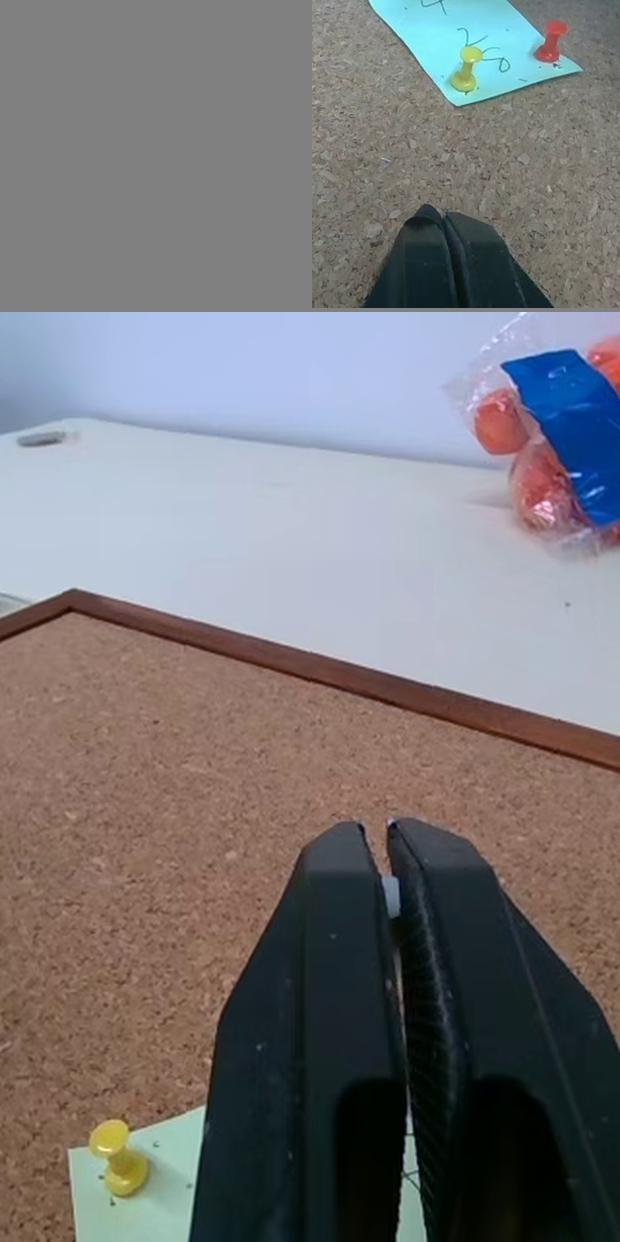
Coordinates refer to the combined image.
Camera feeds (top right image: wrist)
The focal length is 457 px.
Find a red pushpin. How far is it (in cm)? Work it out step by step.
Location: (548, 39)
Endpoints: (545, 61), (561, 21)
Span in pixels = sqrt((561 - 545)**2 + (61 - 21)**2) = 43 px
Real span ~ 1.4 cm
Depth = focal length * real span / span in pixels = 457 * 1.4 / 43 = 14.9 cm
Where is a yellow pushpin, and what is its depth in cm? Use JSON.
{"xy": [464, 67], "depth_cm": 13.8}
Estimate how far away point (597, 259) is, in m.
0.106
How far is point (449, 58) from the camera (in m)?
0.150
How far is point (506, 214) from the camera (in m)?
0.112
